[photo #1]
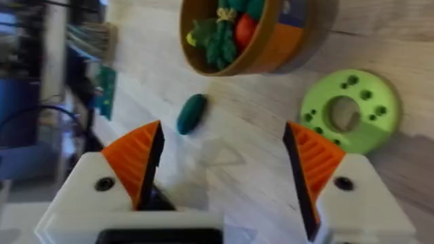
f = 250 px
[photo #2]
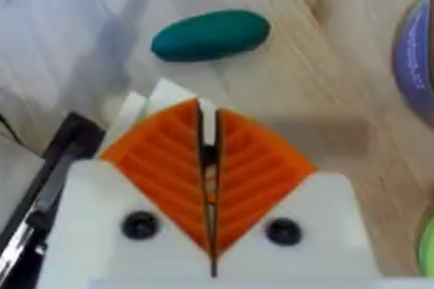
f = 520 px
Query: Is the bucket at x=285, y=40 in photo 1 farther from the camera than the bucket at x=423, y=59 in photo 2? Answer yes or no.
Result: No.
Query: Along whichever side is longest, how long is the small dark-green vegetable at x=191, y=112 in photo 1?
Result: ~0.081 meters.
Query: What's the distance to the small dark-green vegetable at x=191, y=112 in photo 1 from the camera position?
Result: ~0.428 meters.
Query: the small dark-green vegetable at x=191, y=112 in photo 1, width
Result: ~0.041 meters.
